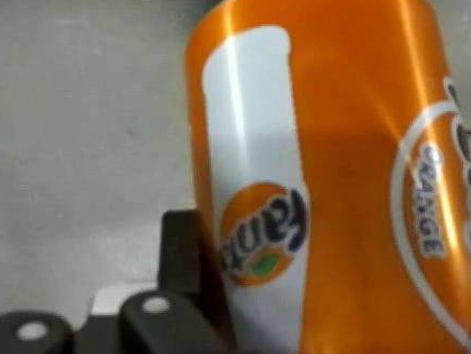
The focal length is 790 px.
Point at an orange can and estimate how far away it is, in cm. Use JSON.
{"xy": [357, 112], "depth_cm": 14.2}
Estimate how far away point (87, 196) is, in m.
0.22
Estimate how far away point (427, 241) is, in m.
0.13
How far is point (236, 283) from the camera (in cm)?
14.3
